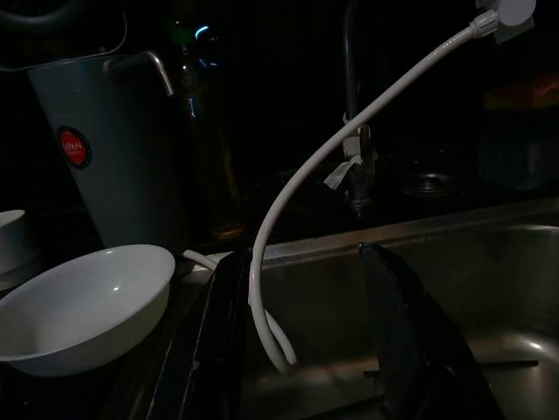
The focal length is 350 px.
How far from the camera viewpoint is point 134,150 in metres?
0.422

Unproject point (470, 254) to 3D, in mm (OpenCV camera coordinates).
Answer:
(261, 74, 486)

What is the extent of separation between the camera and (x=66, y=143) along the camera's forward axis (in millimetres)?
412

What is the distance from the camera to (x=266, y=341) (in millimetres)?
328

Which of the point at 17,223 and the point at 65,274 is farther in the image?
the point at 17,223

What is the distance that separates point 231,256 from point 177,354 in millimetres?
37

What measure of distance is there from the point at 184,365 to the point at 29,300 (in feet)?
1.224

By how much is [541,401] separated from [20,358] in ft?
1.882

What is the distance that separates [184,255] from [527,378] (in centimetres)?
49.0

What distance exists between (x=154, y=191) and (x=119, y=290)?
12.5 centimetres

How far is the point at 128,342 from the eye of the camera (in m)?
0.302

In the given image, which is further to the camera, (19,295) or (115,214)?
(115,214)

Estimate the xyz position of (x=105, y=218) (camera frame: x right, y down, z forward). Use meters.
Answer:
(-0.215, 0.023, 0.450)

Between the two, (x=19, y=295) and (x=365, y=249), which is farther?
(x=19, y=295)

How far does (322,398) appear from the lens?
508 mm

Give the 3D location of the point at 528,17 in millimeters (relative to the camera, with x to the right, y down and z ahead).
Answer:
(222, -160, 321)

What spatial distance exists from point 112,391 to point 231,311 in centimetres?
29.2

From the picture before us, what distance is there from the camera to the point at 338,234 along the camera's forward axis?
0.501 m

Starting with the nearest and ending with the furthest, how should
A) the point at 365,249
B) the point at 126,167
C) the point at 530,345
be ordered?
the point at 365,249, the point at 126,167, the point at 530,345

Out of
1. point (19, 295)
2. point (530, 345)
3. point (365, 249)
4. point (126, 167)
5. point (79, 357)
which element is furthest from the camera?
point (530, 345)

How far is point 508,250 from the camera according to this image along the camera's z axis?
483 millimetres

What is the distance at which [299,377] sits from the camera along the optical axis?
1.735 feet

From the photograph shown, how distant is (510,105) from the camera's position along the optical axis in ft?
1.581
